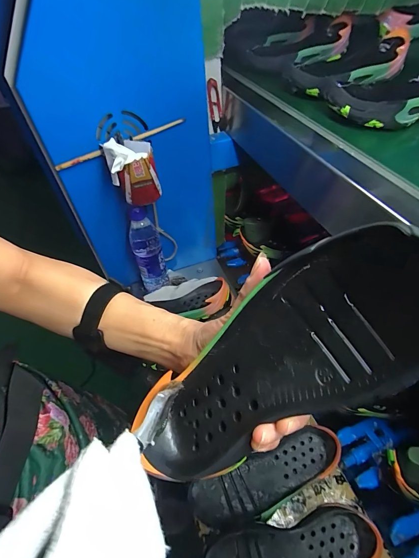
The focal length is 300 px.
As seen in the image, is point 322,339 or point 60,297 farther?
point 60,297

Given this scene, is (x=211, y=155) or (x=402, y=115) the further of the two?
(x=211, y=155)

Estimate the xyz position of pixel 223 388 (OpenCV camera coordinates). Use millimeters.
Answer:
(11, 86, 229)

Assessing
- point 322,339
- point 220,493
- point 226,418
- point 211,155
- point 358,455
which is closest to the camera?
point 322,339

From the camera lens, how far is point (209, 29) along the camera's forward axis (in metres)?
0.484

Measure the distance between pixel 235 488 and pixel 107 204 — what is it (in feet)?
1.799

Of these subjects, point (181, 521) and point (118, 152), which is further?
point (181, 521)

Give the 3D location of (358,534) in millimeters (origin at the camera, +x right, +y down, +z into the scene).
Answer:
(201, 347, 384)

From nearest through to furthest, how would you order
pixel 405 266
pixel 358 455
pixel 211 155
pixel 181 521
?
pixel 405 266 → pixel 358 455 → pixel 211 155 → pixel 181 521

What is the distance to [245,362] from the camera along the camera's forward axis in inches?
8.69

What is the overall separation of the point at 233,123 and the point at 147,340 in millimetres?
485

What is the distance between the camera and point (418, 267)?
13.7 cm

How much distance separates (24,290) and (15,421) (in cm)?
12.9

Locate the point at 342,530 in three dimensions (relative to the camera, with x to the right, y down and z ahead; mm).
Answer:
(184, 349, 395)

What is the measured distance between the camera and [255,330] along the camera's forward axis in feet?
0.728

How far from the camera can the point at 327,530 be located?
394 mm

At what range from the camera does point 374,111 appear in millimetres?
393

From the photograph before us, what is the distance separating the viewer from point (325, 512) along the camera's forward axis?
1.293ft

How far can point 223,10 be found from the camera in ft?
1.569

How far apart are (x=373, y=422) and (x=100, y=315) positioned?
1.745ft

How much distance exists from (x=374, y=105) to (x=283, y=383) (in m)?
0.387

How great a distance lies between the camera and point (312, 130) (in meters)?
0.424

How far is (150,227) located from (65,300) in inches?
13.45
